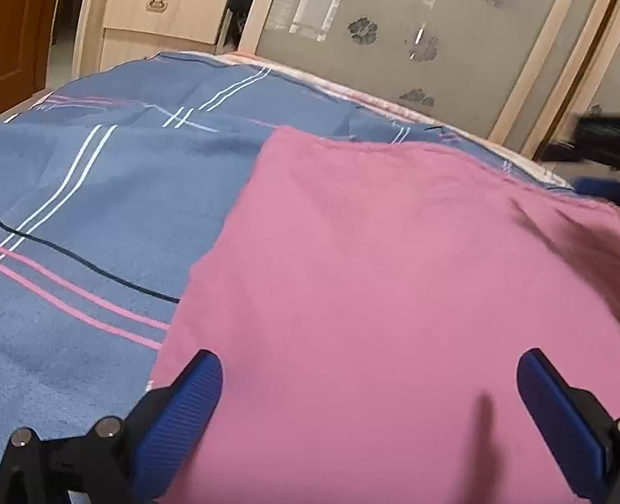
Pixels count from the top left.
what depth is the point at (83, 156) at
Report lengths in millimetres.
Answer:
240 mm
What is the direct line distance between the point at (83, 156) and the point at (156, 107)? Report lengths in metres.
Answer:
0.129 m
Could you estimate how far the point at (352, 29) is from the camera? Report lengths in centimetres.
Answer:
88.8 cm
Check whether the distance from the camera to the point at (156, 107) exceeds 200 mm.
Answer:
Yes
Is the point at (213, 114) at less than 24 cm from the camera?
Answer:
No
